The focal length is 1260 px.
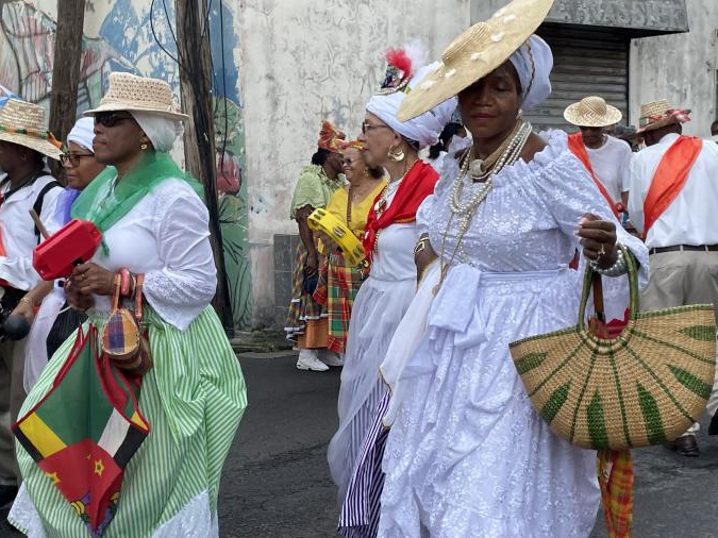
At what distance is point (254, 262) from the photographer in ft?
38.1

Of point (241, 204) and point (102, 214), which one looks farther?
point (241, 204)

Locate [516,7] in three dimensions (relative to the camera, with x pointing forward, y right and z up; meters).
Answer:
(3.87, 0.48, 0.80)

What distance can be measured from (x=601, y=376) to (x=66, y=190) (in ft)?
10.2

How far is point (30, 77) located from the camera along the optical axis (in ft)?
43.9

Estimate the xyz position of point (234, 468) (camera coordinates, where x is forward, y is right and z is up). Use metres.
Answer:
(6.82, -0.67, -1.08)

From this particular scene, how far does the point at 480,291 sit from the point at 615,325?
43 centimetres

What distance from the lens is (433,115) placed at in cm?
530

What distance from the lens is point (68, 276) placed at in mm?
4232

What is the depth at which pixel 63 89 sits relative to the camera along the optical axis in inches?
452

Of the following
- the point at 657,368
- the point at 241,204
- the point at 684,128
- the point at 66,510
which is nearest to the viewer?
the point at 657,368

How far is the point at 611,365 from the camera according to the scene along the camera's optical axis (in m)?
3.52

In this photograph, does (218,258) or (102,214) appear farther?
(218,258)

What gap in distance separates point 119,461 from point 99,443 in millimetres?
100

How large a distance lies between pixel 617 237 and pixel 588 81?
11588 millimetres

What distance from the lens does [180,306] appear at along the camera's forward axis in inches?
172

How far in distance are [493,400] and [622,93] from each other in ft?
39.8

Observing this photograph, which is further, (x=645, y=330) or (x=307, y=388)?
(x=307, y=388)

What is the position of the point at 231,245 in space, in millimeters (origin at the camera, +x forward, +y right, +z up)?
(11689, -1186, 222)

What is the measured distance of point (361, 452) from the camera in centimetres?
474

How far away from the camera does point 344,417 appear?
5150 mm

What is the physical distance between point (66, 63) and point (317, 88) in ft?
7.69

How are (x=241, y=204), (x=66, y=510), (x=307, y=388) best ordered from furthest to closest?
(x=241, y=204), (x=307, y=388), (x=66, y=510)
